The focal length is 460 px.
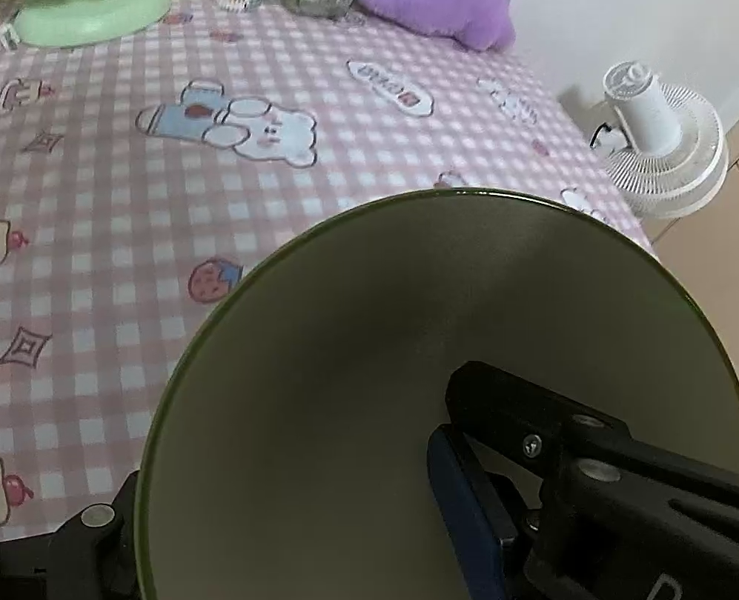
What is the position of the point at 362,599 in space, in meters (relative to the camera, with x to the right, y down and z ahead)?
(0.000, 0.072, 0.093)

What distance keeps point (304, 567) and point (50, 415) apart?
0.159 meters

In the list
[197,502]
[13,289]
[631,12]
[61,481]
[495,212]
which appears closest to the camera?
[197,502]

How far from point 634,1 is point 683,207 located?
1.249 feet

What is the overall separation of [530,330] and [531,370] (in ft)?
0.039

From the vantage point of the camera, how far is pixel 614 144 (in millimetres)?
682

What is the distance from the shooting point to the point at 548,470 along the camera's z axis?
8.3 centimetres

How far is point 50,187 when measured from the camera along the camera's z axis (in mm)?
230

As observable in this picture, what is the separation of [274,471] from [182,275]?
0.559 ft

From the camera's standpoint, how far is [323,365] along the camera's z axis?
0.327 feet

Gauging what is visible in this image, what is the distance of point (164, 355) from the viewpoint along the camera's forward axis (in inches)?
8.20

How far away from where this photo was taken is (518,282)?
107mm

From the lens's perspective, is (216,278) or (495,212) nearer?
(495,212)

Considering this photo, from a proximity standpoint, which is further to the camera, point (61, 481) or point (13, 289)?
point (13, 289)

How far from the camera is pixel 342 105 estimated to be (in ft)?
1.175

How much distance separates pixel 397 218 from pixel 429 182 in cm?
26.3

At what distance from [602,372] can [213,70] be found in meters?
0.364

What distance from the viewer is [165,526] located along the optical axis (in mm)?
60

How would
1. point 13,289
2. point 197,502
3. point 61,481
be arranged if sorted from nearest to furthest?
point 197,502
point 61,481
point 13,289

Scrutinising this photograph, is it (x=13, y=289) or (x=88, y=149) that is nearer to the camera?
(x=13, y=289)

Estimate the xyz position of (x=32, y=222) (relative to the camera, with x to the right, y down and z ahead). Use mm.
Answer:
(-199, -48, 214)

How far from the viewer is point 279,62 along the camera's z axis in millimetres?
367

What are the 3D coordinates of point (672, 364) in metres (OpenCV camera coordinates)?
(0.074, 0.015, 0.092)
